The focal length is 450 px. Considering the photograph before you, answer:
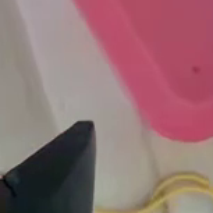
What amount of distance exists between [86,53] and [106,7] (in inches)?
1.01

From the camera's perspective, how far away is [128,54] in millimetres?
223

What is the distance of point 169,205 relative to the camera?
227 millimetres

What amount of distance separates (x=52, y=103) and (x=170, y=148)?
65 millimetres

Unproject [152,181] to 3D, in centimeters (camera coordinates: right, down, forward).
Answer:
(2.3, 3.7, 22.8)

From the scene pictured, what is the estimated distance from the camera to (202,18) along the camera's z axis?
0.221 meters

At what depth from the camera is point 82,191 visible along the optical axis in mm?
90

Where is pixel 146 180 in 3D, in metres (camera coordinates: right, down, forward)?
(0.021, 0.036, 0.228)

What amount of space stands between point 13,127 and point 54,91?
29mm

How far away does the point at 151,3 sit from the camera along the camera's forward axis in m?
0.226

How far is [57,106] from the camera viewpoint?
237 millimetres

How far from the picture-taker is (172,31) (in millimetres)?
224

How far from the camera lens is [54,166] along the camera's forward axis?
0.081 m

